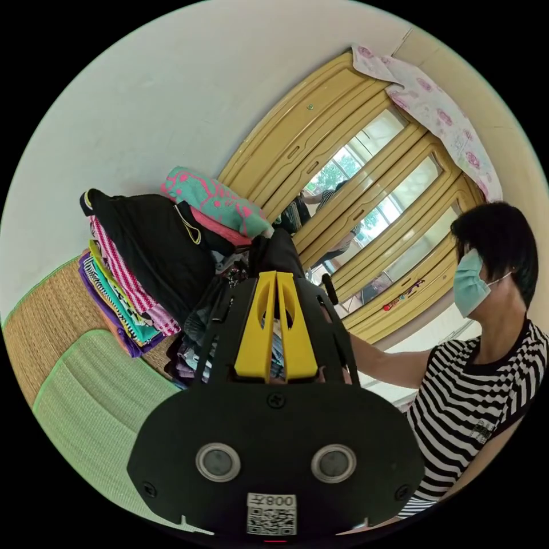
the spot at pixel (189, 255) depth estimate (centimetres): 51.5
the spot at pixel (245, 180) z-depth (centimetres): 82.4
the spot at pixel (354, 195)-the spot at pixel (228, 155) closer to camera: spot at pixel (228, 155)
